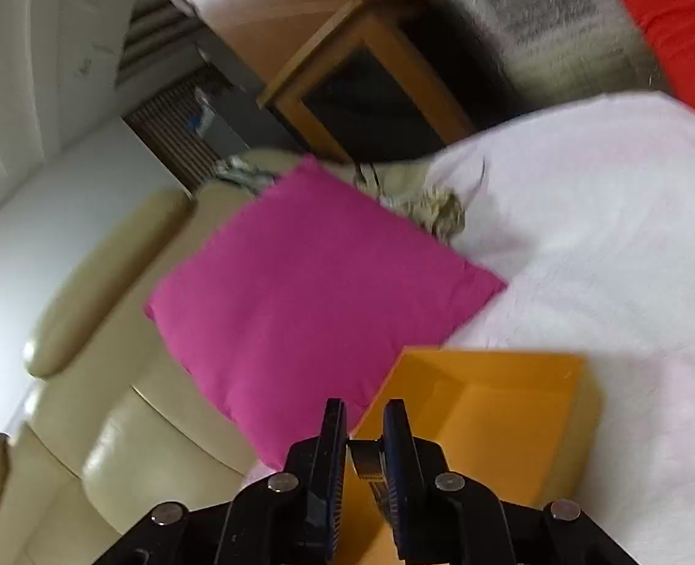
Which sits in front relative to the camera, the spot at pixel (541, 202) or the spot at pixel (387, 104)?
The spot at pixel (541, 202).
Which is more close to camera, the spot at pixel (682, 322) or the spot at pixel (212, 51)?
The spot at pixel (682, 322).
Are the camera and the spot at pixel (321, 144) separated by more than 40 centimetres?
Yes.
Tell me how far into the scene the spot at pixel (628, 379) sits, measured from the camera. A rough figure will do. Don't use digits.
Twenty-three centimetres.
Based on this photo, what's the distance between the spot at pixel (387, 104) and the spot at pixel (541, 202)? A rough figure will do. Don't use digits.
Fifty centimetres.
